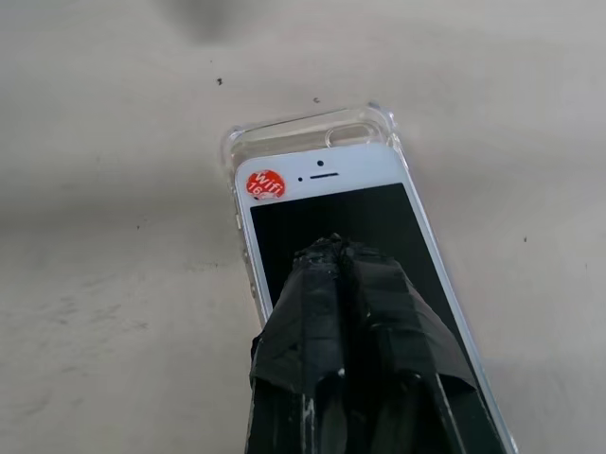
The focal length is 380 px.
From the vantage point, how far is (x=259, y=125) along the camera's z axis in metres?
0.13

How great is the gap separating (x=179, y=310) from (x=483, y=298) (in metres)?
0.10

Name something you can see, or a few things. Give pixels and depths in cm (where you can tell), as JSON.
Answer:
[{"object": "white smartphone", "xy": [322, 194], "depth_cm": 12.2}, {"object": "clear case", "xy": [305, 130]}]

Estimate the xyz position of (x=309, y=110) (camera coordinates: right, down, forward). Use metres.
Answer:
(0.004, -0.043, 0.138)

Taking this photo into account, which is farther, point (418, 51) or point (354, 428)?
point (418, 51)

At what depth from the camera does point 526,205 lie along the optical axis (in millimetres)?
134

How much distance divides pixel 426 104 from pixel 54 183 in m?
0.14

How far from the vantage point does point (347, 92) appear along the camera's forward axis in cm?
14.2

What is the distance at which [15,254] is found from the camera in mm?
111

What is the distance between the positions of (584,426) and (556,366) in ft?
0.06

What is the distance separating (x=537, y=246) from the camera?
0.425 feet

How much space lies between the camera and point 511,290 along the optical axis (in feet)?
0.40

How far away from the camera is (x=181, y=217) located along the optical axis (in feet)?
0.39

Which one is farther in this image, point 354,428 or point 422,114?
point 422,114

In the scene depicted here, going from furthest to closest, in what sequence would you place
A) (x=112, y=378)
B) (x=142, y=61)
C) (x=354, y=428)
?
(x=142, y=61), (x=112, y=378), (x=354, y=428)

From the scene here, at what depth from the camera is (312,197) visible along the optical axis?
4.77 inches

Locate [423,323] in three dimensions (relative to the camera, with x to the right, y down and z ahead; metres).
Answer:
(0.021, 0.016, 0.062)

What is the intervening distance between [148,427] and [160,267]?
0.145 ft
